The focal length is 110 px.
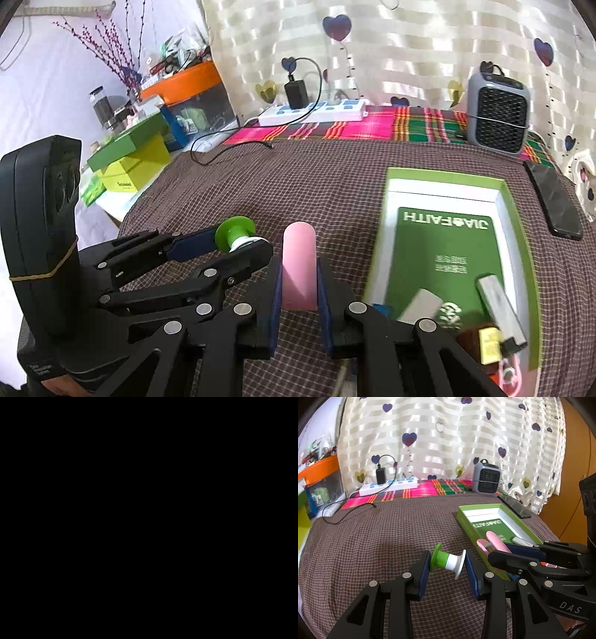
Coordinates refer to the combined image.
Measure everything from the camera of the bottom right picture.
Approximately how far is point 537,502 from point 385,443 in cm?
109.4

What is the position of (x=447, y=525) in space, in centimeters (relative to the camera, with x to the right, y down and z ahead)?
(0.2, 0.4, 27.4)

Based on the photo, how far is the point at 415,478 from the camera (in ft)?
1.515

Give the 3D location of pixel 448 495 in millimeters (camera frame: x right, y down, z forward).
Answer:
(7, -99, 402)

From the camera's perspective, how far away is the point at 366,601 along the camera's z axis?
0.047m

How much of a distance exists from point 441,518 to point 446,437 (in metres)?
0.385

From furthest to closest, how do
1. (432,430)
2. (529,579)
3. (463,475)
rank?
(463,475) → (432,430) → (529,579)

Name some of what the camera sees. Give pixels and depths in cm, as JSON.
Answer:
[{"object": "grey mini fan", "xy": [487, 478], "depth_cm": 40.1}, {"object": "green box", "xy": [465, 525], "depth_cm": 24.8}, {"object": "white power strip", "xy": [389, 486], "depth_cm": 39.7}]

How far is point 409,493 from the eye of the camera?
0.395 m

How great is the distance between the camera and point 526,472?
578mm

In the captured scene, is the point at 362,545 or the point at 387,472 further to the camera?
the point at 387,472

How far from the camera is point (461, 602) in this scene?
0.453ft

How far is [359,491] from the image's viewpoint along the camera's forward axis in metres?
0.356

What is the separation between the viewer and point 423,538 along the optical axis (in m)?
0.233

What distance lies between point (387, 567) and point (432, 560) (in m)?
0.115

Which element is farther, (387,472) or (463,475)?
(463,475)

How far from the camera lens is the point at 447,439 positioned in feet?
1.365

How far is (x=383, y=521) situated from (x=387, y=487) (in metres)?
0.200
